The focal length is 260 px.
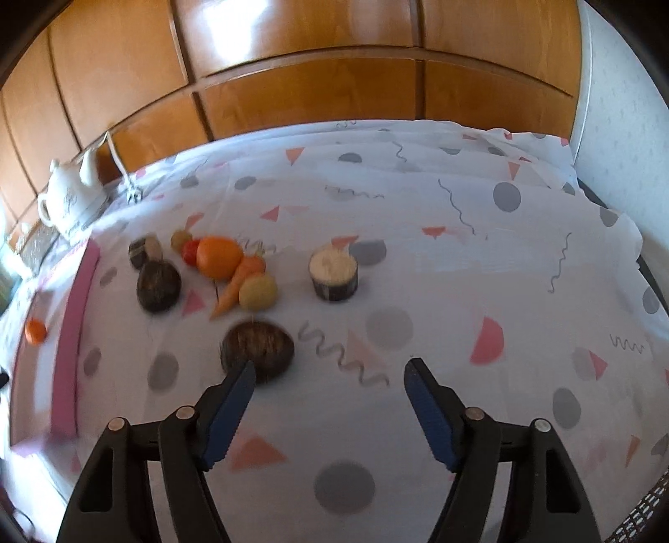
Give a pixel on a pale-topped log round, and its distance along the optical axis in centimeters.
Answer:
(333,272), 17.2 centimeters

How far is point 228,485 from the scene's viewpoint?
0.107 meters

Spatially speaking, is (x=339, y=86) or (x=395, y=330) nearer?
(x=395, y=330)

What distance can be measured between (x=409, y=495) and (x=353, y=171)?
1.034 ft

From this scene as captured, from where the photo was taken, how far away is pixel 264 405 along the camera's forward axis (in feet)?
0.457

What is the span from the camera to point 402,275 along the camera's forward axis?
0.189 m

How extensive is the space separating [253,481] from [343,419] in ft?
0.209

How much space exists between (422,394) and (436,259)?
0.139m

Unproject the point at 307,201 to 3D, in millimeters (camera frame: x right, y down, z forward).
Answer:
(-23, -98, 267)

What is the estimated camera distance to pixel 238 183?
12.08 inches

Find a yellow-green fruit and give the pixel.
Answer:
(258, 291)

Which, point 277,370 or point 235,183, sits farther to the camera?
point 235,183

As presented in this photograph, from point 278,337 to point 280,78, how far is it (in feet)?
1.370

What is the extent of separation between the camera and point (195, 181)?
31.4 cm

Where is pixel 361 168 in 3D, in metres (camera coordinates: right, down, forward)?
(0.041, -0.150, 0.287)

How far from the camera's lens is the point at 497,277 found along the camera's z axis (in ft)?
0.575

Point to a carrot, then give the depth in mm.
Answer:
(236, 284), 188 mm

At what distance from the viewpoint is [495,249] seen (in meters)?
0.193

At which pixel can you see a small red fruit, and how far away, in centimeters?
[190, 252], 20.9 centimeters

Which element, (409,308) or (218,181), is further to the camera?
(218,181)

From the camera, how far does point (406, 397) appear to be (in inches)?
5.24
